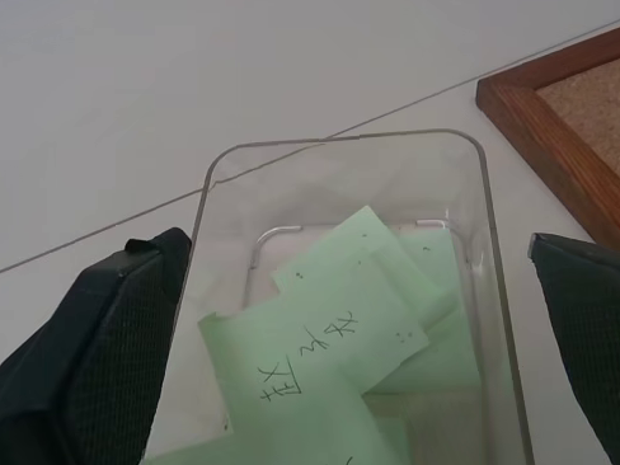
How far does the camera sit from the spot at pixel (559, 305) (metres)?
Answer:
0.091 m
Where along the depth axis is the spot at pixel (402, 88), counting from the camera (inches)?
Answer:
10.1 in
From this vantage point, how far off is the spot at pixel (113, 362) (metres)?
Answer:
0.069 m
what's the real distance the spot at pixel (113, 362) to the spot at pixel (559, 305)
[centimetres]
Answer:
7.5 cm
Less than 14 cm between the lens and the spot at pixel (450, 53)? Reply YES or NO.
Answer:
NO
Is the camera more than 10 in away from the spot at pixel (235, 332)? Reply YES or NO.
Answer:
NO
